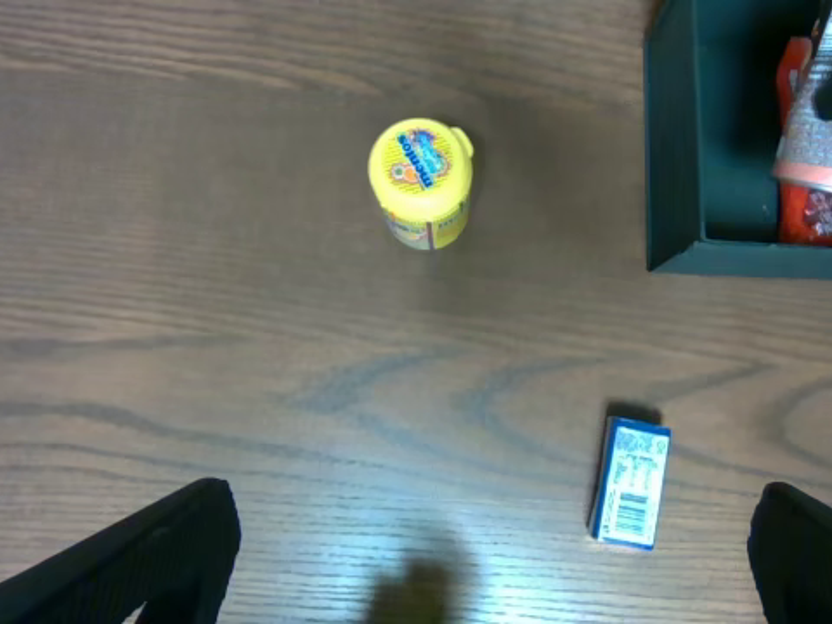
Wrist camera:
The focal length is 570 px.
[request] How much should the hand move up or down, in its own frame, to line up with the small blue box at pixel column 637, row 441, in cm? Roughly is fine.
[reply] 16cm down
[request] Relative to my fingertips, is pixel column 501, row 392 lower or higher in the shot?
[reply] Higher
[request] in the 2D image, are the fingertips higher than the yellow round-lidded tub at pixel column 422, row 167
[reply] No
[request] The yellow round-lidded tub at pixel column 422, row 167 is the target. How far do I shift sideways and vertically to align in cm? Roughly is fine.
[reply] 4cm left, 1cm up
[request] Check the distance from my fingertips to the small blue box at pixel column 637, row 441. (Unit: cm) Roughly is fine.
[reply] 28cm
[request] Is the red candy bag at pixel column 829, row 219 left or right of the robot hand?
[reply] Right
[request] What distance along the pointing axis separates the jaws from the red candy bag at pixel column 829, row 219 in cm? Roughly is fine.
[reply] 29cm
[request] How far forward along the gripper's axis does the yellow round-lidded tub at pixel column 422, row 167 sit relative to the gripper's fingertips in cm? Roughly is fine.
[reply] 23cm
